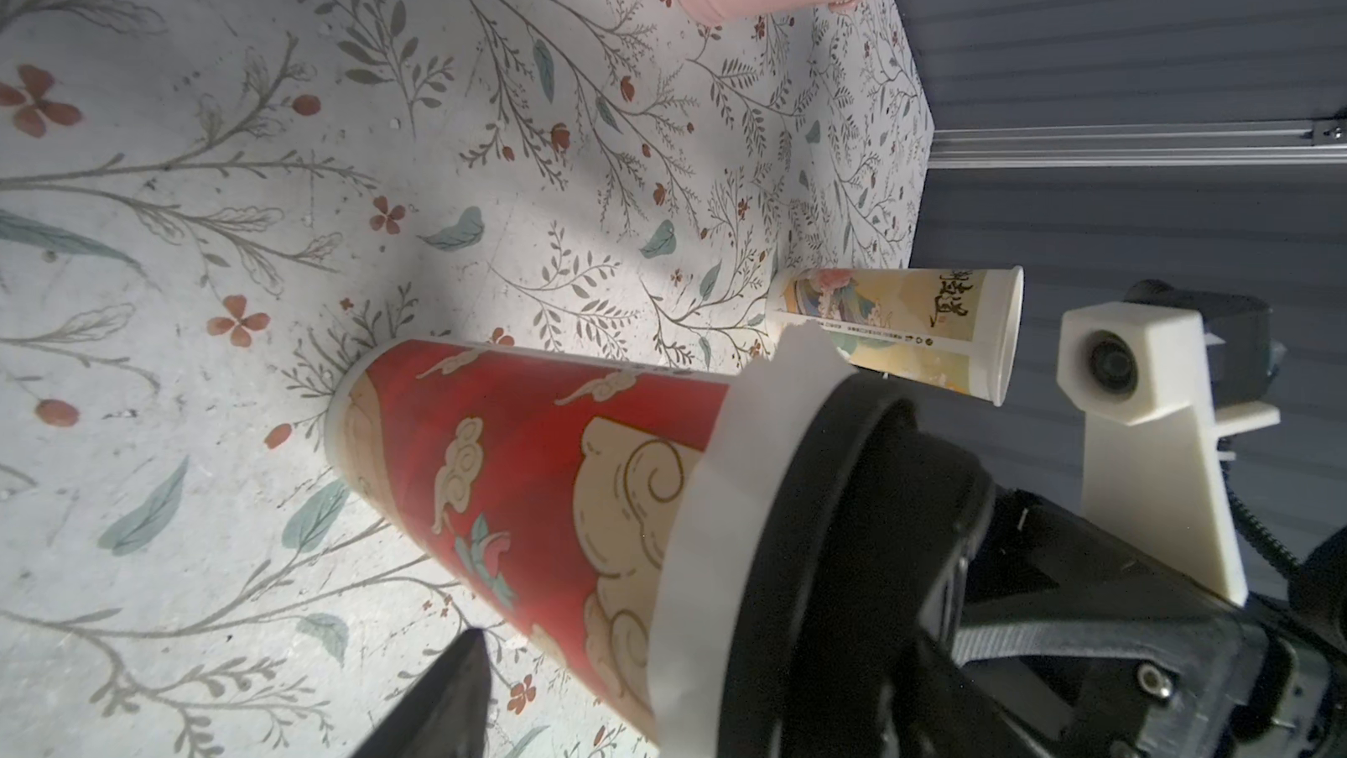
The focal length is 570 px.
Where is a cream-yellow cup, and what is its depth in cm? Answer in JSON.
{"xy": [927, 326], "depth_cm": 37.2}
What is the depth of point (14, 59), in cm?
12.6
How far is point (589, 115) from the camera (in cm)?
26.9
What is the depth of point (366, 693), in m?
0.216
